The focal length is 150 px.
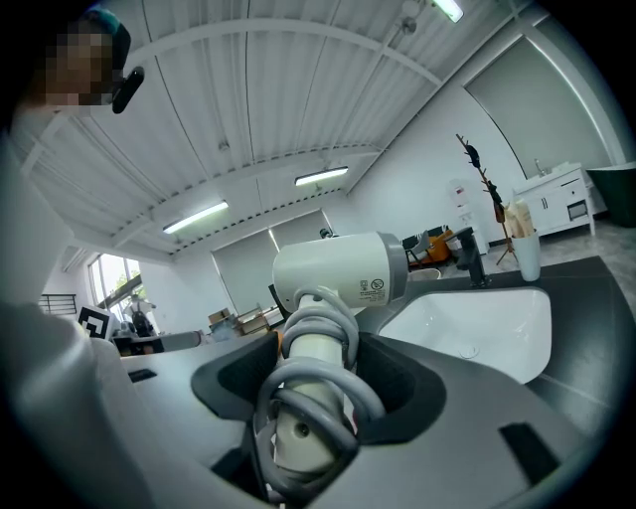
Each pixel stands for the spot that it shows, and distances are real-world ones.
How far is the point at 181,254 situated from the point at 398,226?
5.920 metres

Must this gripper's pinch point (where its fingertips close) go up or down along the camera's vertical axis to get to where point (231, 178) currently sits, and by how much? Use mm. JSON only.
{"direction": "up", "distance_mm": 1293}

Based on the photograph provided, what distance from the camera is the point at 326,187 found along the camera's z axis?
13.629 ft

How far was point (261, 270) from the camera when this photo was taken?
3992mm

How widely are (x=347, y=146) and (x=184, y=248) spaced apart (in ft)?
15.612

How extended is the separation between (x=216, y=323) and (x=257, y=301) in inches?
48.85

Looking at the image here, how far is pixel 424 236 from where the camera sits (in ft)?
6.499

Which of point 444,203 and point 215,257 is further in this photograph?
point 215,257

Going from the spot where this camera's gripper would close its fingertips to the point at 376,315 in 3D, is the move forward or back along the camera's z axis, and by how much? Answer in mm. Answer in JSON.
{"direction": "forward", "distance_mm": 521}

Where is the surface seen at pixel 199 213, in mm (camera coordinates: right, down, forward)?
(-1902, -711, 1964)

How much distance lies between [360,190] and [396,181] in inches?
52.68

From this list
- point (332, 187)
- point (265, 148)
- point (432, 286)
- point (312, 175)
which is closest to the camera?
point (432, 286)

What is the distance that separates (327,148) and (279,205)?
2.027 meters

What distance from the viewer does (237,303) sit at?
12.091ft

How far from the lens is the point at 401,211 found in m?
3.318

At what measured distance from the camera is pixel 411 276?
64.52 inches

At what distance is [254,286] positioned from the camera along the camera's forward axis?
3.882m

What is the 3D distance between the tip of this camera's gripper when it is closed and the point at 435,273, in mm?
1763

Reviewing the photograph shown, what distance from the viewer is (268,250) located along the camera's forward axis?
411.6 centimetres

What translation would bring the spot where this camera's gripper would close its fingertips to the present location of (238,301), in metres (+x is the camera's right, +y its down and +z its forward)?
(-2.158, 1.141, 3.601)

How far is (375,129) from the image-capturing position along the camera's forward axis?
2338 millimetres

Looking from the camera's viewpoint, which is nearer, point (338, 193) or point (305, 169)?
point (305, 169)

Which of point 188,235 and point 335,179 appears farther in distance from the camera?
point 335,179

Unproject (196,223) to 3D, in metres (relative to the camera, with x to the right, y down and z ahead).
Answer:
(-2.617, -0.741, 2.638)

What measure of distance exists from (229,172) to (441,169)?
370.3 centimetres

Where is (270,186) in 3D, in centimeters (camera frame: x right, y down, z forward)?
(-101.3, -151.2, 291.4)

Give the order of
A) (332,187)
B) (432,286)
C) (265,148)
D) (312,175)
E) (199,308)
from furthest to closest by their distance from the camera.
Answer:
(332,187) → (199,308) → (312,175) → (265,148) → (432,286)
